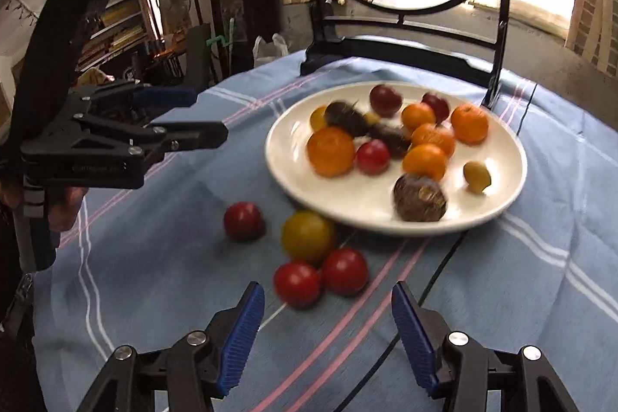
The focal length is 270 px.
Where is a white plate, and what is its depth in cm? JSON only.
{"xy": [354, 198], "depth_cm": 22.0}
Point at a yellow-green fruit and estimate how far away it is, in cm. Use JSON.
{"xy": [477, 175], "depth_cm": 19.5}
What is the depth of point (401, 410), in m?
0.12
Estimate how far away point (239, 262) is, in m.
0.20
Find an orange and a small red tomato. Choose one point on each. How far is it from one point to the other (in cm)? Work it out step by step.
Orange: pixel (330, 149), depth ~ 22.1 cm
Small red tomato: pixel (345, 268), depth ~ 16.0 cm
Offset in the image plane ~ 8.9 cm
Depth offset = 22.1 - 16.0 = 6.1 cm
Straight-line distance = sqrt(offset in the image plane**2 + depth offset**2) = sqrt(8.9**2 + 6.1**2) = 10.8 cm
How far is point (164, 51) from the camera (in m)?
2.40
